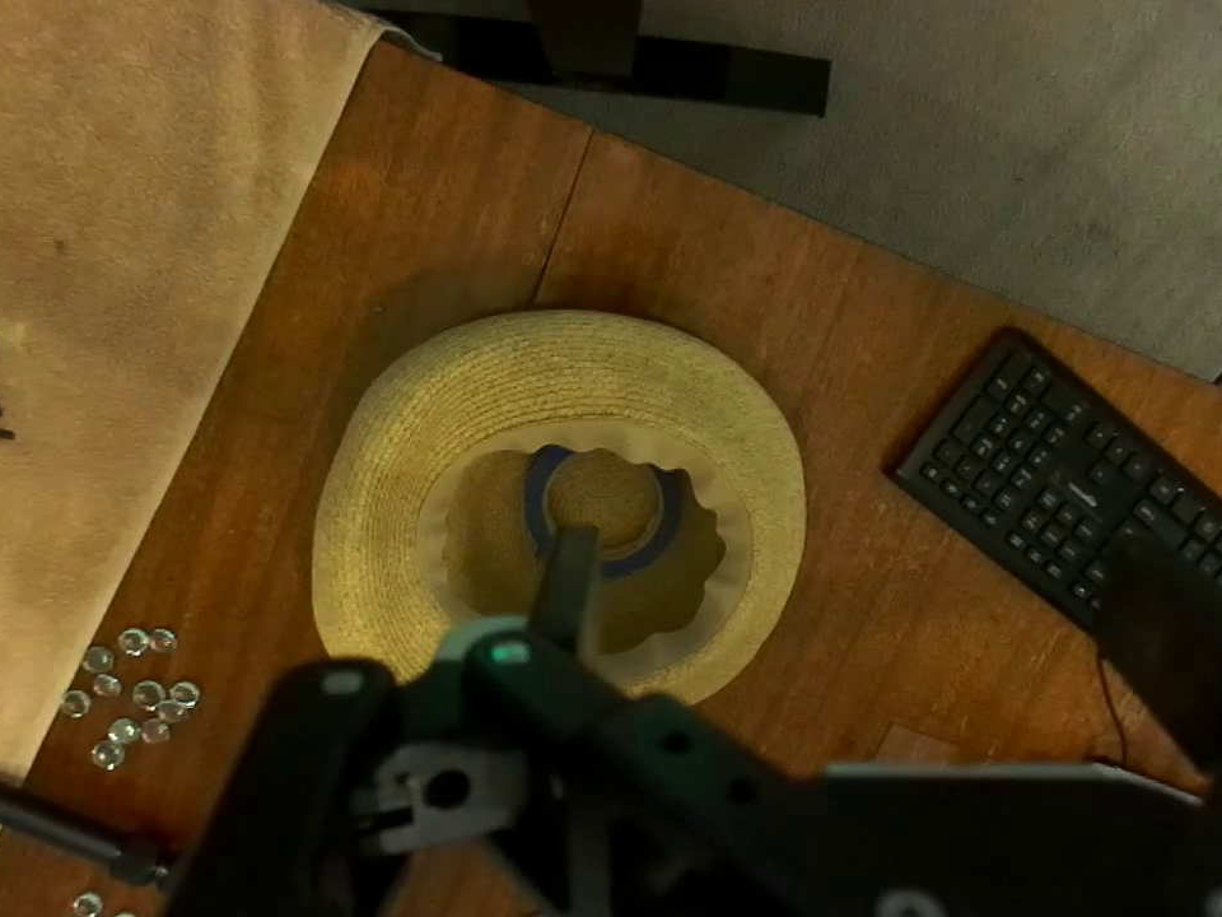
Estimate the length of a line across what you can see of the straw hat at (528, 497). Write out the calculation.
Physical span ~ 30.1 cm
Edges: (326, 482), (803, 519)
Span in the image = sqrt((803 - 326)**2 + (519 - 482)**2) = 478 px
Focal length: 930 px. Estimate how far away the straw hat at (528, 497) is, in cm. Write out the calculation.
Distance from the camera = focal length * physical span / span in the image = 930 * 30.1 / 478 = 58.6 cm
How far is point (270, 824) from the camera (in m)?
0.086
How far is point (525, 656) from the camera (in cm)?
11.4
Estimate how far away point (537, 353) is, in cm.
55.1
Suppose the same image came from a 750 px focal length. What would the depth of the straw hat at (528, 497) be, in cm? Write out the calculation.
Distance from the camera = focal length * physical span / span in the image = 750 * 30.1 / 478 = 47.2 cm
